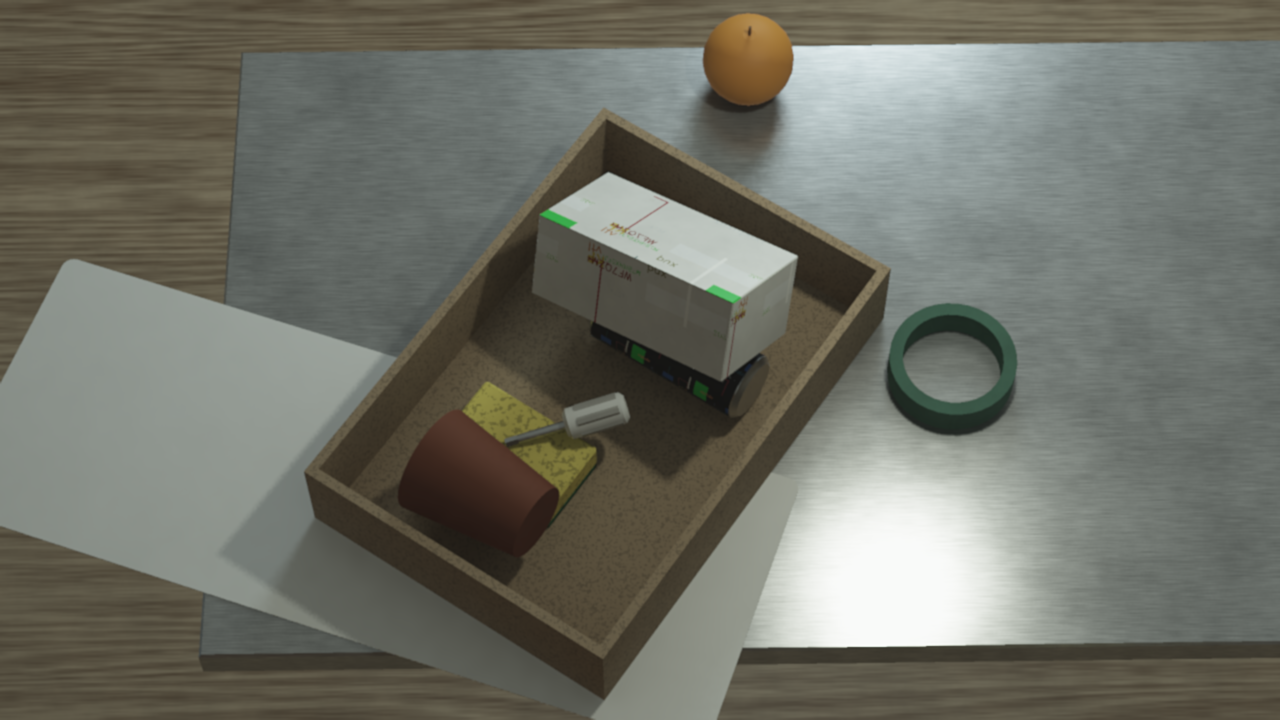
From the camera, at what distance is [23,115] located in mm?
3256

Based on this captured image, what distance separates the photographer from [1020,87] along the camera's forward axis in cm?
224.2

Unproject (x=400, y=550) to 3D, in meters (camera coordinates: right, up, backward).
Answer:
(-0.172, -0.137, -1.995)

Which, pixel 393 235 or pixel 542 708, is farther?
pixel 542 708

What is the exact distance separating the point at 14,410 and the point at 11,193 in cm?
115.7

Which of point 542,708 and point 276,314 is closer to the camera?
point 276,314

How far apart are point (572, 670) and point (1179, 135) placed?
2.201ft

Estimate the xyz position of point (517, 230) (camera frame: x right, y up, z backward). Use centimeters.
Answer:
(-9.2, 9.8, -209.3)

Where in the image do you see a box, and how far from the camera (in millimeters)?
(664, 275), 1980 millimeters

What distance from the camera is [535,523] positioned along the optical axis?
1978mm

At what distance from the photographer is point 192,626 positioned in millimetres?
2937

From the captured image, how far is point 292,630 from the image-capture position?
6.597ft

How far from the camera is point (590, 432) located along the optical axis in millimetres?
2034

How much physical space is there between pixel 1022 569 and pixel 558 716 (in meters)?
0.95

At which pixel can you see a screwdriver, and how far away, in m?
(582, 419), 2.029 m

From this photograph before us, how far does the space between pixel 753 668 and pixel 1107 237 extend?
885 mm

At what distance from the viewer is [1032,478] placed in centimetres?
206.9

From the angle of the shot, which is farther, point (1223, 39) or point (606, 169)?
point (1223, 39)

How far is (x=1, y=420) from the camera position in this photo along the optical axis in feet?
6.87
